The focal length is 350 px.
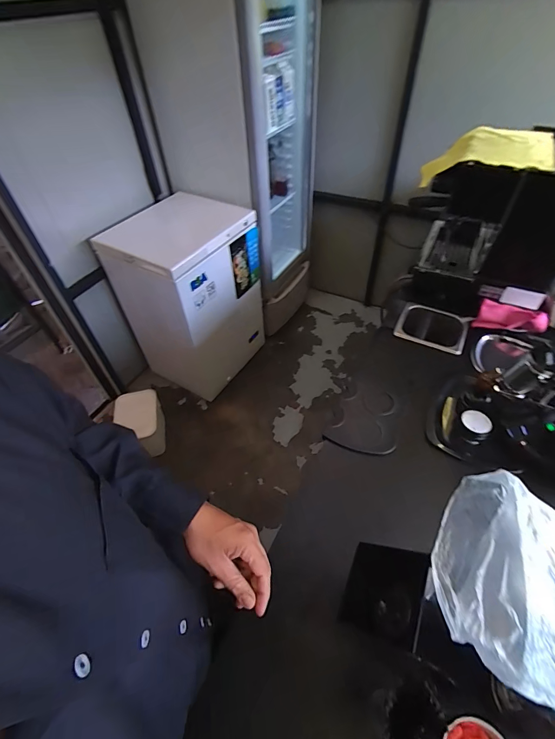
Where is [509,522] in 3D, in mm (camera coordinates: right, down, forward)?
(186, 123, 278)

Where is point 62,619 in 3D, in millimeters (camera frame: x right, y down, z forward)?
(-127, 148, 205)

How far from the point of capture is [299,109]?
1780 mm

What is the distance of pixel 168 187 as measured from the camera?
1729 millimetres

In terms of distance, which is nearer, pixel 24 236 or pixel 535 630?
pixel 535 630

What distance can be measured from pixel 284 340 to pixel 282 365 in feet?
0.786

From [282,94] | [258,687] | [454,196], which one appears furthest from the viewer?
[282,94]

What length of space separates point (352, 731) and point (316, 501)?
1.185 ft

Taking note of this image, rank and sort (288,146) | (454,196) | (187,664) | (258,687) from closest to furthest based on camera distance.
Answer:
(187,664) → (258,687) → (454,196) → (288,146)

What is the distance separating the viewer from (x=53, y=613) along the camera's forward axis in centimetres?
20.2

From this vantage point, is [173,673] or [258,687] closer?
[173,673]

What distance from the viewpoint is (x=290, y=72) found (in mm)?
1653

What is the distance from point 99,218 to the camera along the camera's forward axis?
164.1cm

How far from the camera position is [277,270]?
88.26 inches

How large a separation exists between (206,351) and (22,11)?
1499 millimetres

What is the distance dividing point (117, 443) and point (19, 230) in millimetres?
1206

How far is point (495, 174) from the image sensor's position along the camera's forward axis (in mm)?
805

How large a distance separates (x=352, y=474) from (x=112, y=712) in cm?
62.4

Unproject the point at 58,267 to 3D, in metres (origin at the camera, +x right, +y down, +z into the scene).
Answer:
(-1.119, -0.524, 1.773)

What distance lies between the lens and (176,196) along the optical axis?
1.719 meters

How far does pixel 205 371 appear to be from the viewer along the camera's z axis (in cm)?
216.8

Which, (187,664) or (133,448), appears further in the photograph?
(133,448)

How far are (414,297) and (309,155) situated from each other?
131.6cm
